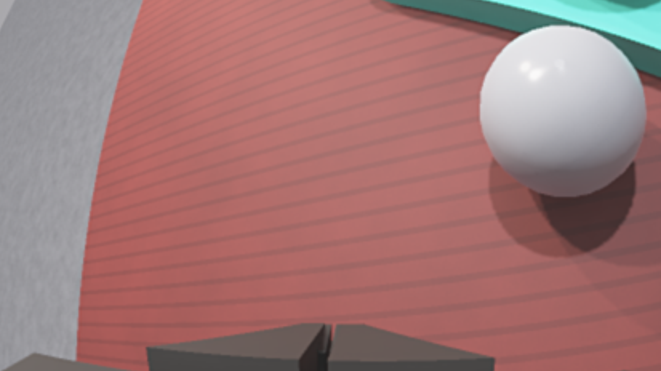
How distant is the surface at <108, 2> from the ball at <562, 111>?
2.588m

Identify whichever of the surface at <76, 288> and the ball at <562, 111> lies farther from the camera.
the surface at <76, 288>

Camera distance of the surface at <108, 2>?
2.133m

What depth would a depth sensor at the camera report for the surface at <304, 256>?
0.197m

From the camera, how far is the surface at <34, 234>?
1.699m

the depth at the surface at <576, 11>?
0.168m

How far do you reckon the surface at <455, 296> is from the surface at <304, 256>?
0.069m

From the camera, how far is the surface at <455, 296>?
0.160m

